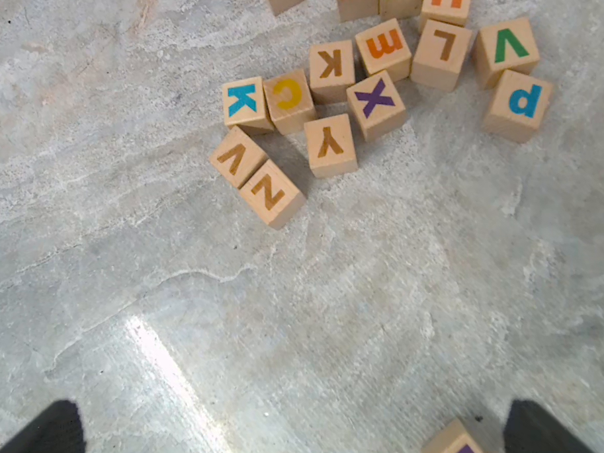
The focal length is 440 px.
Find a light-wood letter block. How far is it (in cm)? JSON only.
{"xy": [446, 40], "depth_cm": 28.7}
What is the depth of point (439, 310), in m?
0.280
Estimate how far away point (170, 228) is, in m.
0.326
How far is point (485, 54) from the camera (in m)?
0.283
